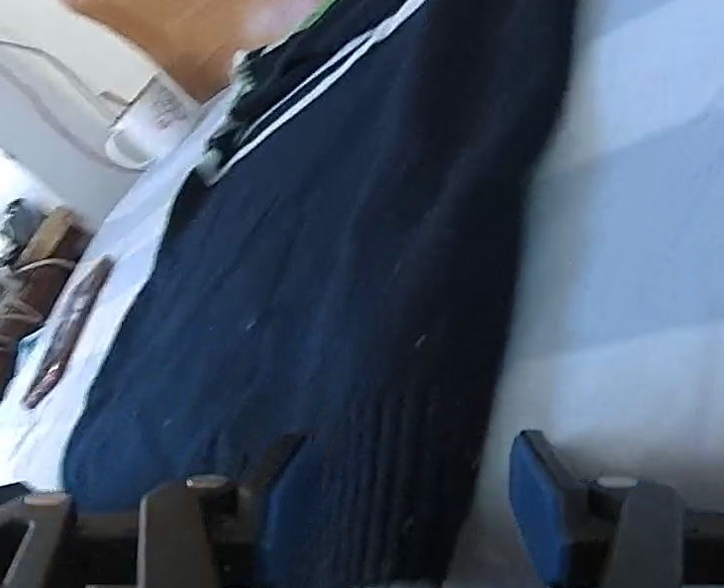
Q: depth of pixel (43, 545)
A: Approximately 3.0 inches.
Q: What depth would a depth sensor at the camera report for pixel (127, 6)?
A: Estimated at 29.2 inches.
Q: Camera distance of pixel (92, 128)?
A: The depth is 39.5 inches.
Q: What's the depth to pixel (167, 123)?
A: 32.1 inches.
Q: pixel (51, 255) vs pixel (141, 11), which is further away
A: Pixel (51, 255) is further.
Q: Please tell me the depth of pixel (145, 134) as seen from the camera.
A: Roughly 31.8 inches from the viewpoint.
